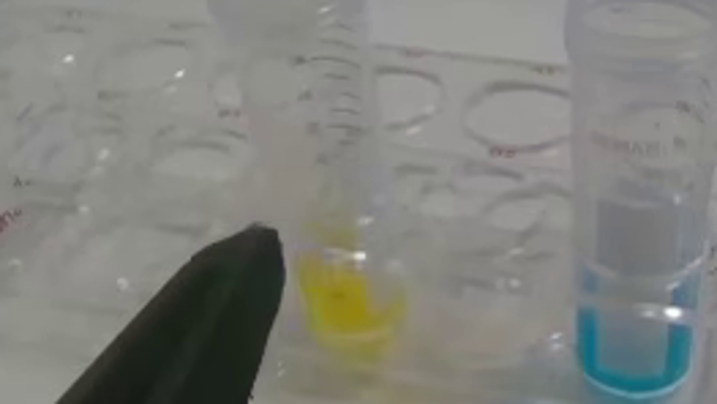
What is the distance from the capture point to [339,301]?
221 mm

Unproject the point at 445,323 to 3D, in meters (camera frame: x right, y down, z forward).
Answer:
(0.023, 0.031, 0.228)

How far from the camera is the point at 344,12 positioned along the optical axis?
185mm

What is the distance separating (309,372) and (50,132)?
17.1 cm

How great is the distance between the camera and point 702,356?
23.5cm

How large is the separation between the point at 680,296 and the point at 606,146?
0.042m

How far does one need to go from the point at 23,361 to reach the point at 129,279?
1.51 inches

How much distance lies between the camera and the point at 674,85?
6.07 inches

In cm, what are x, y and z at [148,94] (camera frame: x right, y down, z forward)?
(-8.2, -4.2, 38.7)

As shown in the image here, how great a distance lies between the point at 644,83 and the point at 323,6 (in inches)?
2.56

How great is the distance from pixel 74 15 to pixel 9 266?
17.2cm

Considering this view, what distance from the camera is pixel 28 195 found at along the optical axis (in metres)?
0.341

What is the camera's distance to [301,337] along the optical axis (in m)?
0.265

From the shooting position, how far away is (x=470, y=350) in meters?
0.232

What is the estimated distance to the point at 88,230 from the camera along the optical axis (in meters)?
0.313

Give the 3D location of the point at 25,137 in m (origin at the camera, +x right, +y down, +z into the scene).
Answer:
(-0.124, -0.023, 0.372)

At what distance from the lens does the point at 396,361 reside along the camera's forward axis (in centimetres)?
23.8
